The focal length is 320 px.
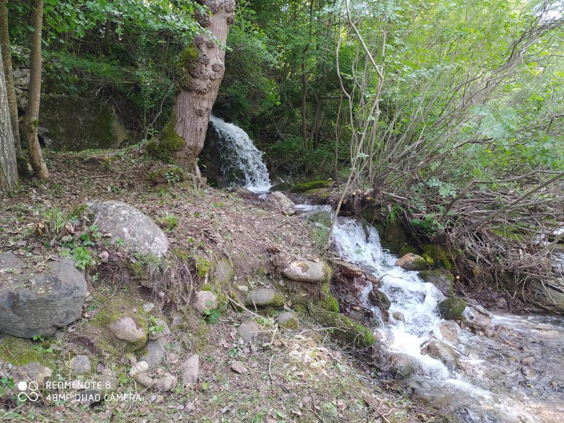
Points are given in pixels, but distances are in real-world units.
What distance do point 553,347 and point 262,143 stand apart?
1036 cm

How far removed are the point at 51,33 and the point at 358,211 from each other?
6496 millimetres

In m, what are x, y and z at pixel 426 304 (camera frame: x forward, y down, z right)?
(5.52, 1.62, 2.53)

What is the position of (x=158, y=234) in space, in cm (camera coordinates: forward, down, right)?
(348, 25, -136)

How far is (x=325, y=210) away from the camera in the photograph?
7148 mm

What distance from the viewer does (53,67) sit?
277 inches

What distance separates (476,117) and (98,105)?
871 cm

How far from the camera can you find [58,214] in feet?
9.90

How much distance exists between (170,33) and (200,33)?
3.81 metres

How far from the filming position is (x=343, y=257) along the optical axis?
5.86 meters

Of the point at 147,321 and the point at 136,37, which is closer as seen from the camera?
the point at 147,321

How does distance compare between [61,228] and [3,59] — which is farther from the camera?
[3,59]

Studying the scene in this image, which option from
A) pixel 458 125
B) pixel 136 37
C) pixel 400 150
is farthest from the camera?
pixel 136 37

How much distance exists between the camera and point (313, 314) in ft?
13.6

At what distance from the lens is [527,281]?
247 inches

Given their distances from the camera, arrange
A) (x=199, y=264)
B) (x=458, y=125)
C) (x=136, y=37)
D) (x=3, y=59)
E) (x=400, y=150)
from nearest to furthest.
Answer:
(x=199, y=264) → (x=3, y=59) → (x=458, y=125) → (x=400, y=150) → (x=136, y=37)

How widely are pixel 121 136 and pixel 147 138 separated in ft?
2.45

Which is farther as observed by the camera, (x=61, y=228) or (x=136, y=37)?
(x=136, y=37)

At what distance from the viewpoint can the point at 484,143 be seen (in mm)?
5496

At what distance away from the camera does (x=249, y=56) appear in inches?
358

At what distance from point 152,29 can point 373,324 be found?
28.2ft

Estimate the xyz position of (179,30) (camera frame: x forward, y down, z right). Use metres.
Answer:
(4.89, -2.80, -1.59)

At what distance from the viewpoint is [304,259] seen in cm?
450
